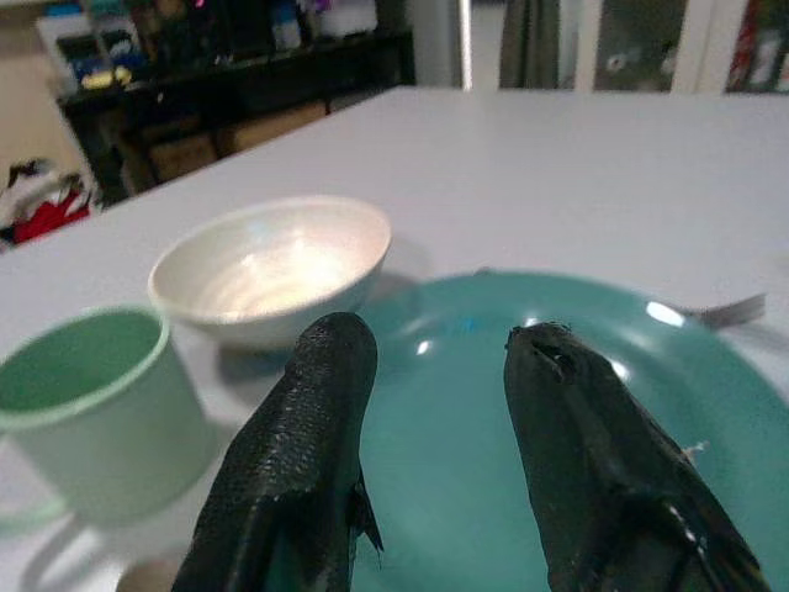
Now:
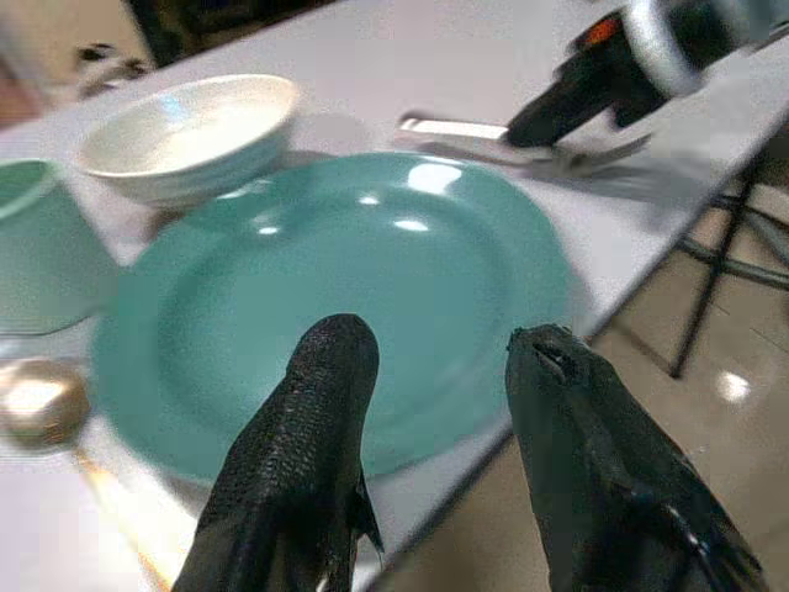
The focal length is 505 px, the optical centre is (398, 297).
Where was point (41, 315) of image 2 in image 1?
[139, 495]
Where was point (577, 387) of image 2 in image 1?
on the gripper
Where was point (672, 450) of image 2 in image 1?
on the gripper
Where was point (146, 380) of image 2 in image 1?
hidden
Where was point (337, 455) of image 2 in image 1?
on the gripper
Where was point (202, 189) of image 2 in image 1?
hidden
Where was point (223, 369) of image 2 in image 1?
[409, 544]
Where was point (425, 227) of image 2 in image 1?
hidden
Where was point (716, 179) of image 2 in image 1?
out of view
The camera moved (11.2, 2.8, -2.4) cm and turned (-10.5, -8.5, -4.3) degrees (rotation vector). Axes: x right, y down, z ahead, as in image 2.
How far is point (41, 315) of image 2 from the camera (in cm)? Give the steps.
Same point in image 1: (139, 495)
Lens distortion: small
Corrected for the turn = (139, 495) rotated by (10.5, 8.5, 4.3) degrees = (228, 371)
Parallax in x = 228 − 41 = 187 px
Pixels from centre = 228 − 398 = -170 px
Depth = (focal length × move right − pixels from centre × move ahead) ÷ parallax = (505 × 11.2 − (-170) × (-2.4)) ÷ 187 = (5656 − 408) ÷ 187 = 5248 ÷ 187 = 28.1 cm
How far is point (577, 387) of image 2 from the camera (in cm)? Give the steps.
Same point in image 1: it moves with the camera, so can't triangulate
Depth by eye ≈ 7.3 cm
